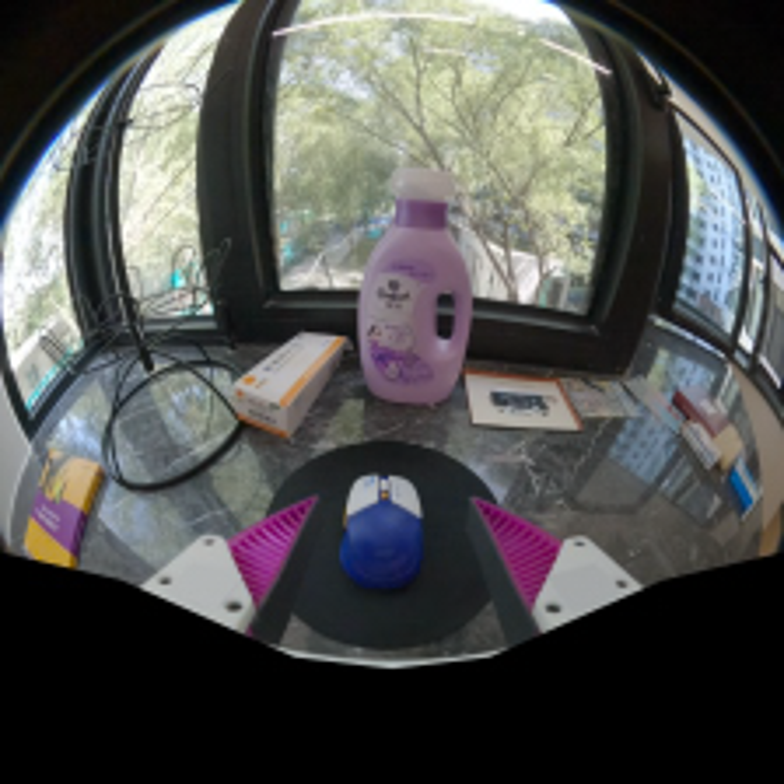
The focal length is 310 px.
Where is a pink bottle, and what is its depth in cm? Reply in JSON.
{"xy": [418, 260], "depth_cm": 27.7}
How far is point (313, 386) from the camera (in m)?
0.36
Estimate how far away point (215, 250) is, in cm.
36.9
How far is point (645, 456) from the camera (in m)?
0.31
